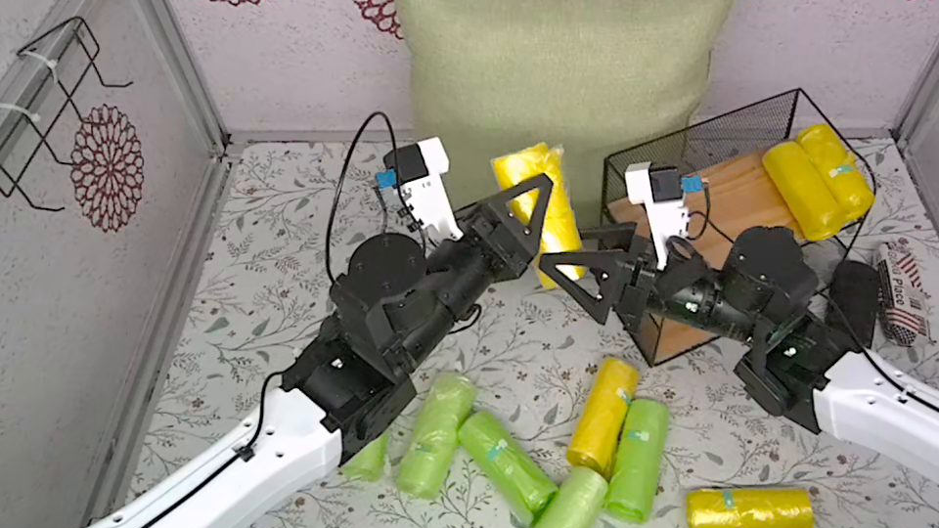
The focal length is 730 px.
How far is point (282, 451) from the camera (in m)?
0.499
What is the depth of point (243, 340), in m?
0.995
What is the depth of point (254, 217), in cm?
113.5
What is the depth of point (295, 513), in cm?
84.9
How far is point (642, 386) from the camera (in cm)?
94.3
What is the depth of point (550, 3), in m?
0.871
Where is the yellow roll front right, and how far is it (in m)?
(724, 513), 0.808 m
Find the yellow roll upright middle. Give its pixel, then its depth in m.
(609, 387), 0.909 m
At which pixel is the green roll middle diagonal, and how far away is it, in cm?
(498, 455), 84.2 cm
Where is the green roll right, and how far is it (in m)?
(641, 441), 0.864 m
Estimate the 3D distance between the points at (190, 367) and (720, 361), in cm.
70.9
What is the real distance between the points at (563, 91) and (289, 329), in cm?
50.0
